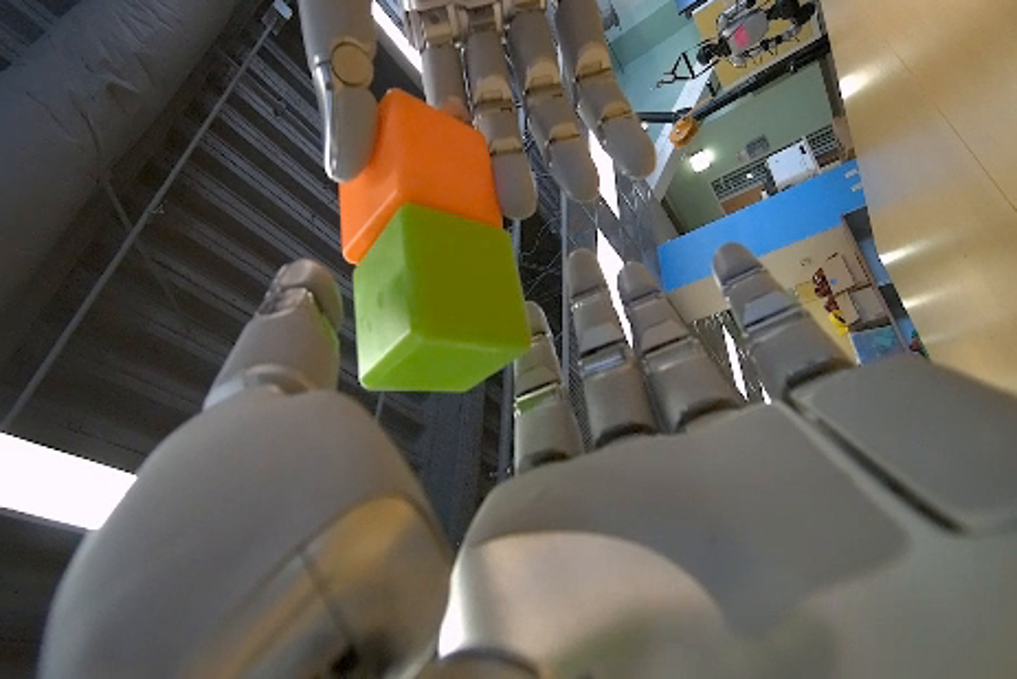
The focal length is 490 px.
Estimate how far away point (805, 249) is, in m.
5.42
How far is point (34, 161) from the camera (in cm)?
158.9
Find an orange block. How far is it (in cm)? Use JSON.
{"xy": [429, 165], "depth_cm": 16.7}
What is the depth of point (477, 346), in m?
0.15
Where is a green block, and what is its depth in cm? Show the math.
Position in the image: (438, 295)
Edges: (354, 297), (521, 297)
Apparent span = 521 − 354 = 167 px
True span ≈ 5.7 cm
Distance from the camera = focal length × true span / apparent span = 490 × 5.7 / 167 = 16.7 cm
